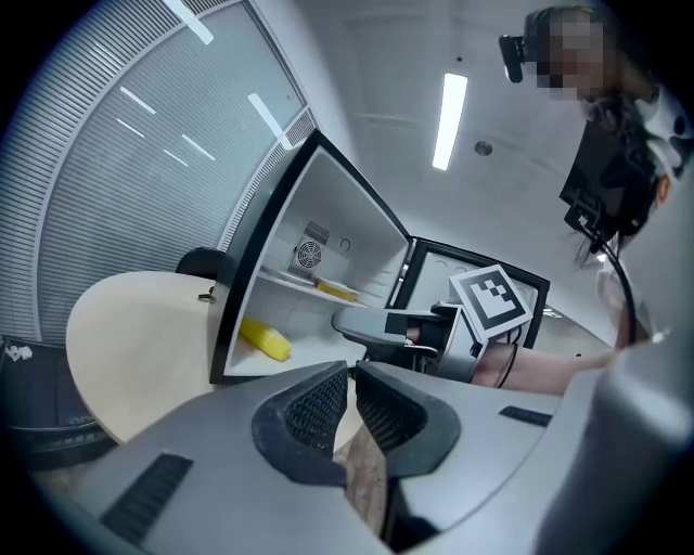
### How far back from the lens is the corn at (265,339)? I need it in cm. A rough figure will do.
Around 30 cm.

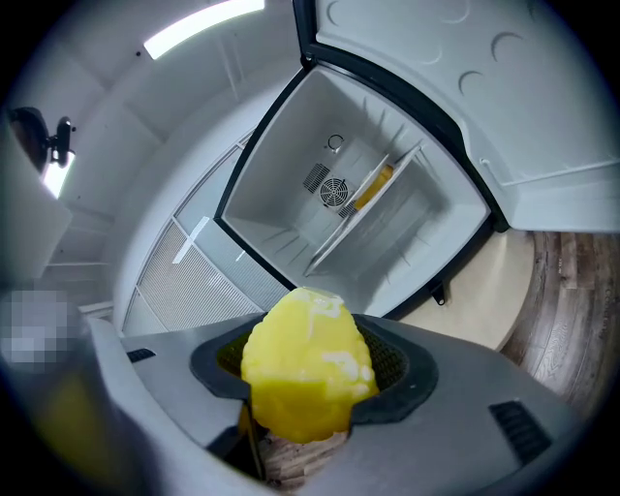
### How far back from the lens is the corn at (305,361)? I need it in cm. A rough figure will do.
Around 6 cm.

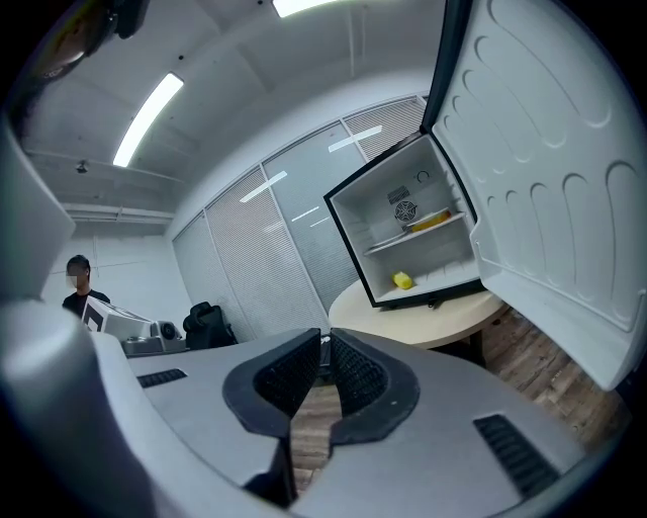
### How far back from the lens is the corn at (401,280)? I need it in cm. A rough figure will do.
Around 47 cm.

